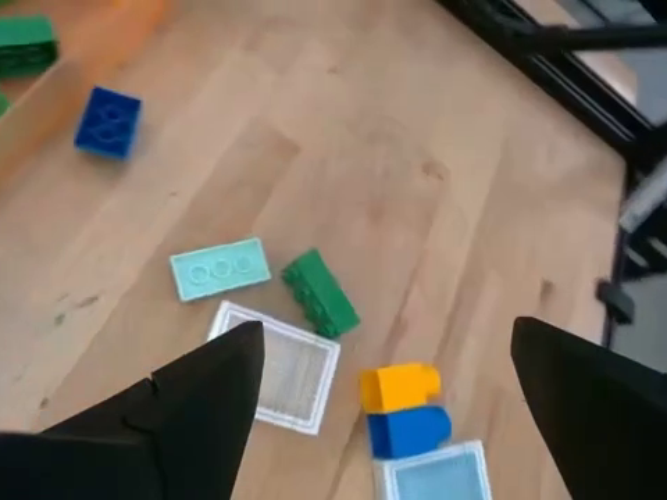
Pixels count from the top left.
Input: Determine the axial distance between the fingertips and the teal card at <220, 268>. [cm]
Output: 20 cm
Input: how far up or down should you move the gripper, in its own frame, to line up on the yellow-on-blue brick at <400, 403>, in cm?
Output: 15 cm down
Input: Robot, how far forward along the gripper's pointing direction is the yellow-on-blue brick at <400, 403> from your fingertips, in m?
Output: 0.17 m
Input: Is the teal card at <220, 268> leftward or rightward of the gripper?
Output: left
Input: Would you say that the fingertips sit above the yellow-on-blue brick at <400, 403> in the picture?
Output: yes
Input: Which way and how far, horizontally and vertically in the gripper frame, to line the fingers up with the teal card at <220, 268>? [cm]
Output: 10 cm to the left / 6 cm down
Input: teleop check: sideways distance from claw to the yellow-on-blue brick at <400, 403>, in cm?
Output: 3 cm to the right
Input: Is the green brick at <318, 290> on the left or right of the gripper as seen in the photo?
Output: left
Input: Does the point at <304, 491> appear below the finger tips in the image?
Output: yes
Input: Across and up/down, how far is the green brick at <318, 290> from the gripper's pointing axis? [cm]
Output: 3 cm to the left / 8 cm down
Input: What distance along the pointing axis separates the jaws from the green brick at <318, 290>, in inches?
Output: 8 in
